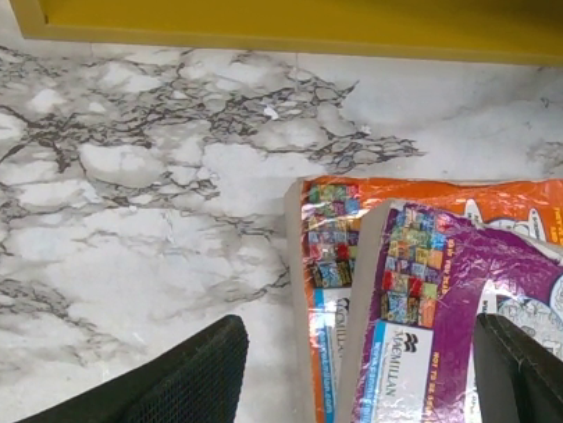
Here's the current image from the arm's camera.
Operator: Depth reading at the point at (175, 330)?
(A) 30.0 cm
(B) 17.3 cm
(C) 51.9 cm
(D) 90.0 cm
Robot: (A)
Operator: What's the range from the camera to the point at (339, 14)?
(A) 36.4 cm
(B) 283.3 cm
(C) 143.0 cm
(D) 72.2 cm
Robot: (A)
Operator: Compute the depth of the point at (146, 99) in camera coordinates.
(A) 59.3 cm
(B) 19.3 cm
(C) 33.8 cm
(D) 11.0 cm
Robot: (C)
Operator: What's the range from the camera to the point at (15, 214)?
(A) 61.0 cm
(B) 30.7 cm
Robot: (B)
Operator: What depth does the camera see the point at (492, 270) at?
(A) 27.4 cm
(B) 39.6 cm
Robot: (A)
